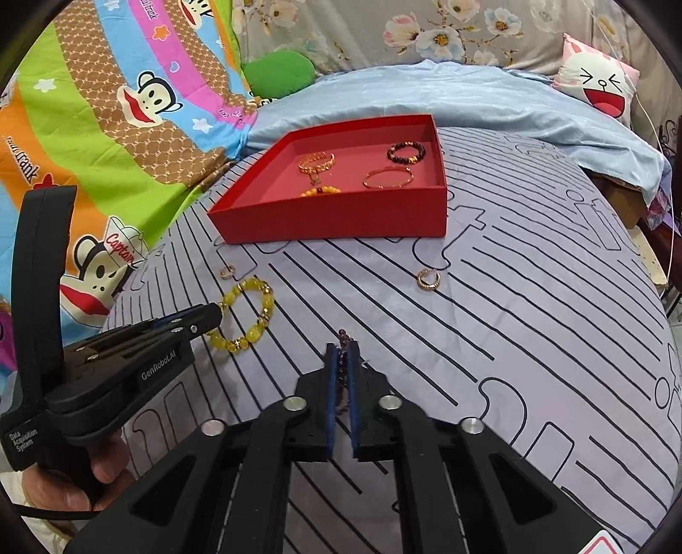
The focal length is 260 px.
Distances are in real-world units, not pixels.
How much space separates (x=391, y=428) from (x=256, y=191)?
0.341 metres

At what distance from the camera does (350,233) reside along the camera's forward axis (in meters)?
0.237

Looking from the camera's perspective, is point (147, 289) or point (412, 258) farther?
point (147, 289)

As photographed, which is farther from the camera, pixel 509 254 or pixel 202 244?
pixel 202 244

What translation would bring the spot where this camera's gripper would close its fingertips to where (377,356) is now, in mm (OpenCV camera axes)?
(21, 9, 36)

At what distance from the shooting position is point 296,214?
0.756 feet

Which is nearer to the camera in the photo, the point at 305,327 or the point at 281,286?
the point at 305,327

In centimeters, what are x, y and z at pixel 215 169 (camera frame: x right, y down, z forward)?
(-29.1, -26.9, 51.4)

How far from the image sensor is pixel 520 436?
4.18 inches

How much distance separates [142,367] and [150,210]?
1.518 ft

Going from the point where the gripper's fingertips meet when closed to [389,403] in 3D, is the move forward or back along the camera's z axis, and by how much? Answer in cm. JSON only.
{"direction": "back", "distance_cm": 5.3}

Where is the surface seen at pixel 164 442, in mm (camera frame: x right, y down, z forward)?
(-144, 125, 149)

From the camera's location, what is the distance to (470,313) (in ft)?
0.545

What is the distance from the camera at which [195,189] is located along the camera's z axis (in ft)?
1.540

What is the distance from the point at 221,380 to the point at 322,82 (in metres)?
1.231

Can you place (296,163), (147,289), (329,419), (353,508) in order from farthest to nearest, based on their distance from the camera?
(296,163) → (147,289) → (353,508) → (329,419)

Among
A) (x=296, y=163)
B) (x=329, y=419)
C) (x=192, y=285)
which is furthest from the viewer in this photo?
(x=296, y=163)

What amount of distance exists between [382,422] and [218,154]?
61.9cm

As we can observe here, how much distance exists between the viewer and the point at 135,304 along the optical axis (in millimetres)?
275

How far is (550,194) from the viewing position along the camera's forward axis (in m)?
0.219

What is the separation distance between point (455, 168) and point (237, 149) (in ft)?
1.698

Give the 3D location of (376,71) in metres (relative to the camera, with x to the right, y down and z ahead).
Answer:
(0.148, -0.937, 0.861)

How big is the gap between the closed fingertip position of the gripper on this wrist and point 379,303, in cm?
7.2

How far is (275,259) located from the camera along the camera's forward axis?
9.99 inches

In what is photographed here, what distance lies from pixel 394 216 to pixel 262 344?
14.6 centimetres

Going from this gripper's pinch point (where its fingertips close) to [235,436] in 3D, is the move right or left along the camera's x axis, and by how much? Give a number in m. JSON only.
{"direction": "left", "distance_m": 0.034}

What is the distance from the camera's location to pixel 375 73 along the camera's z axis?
33.02 inches
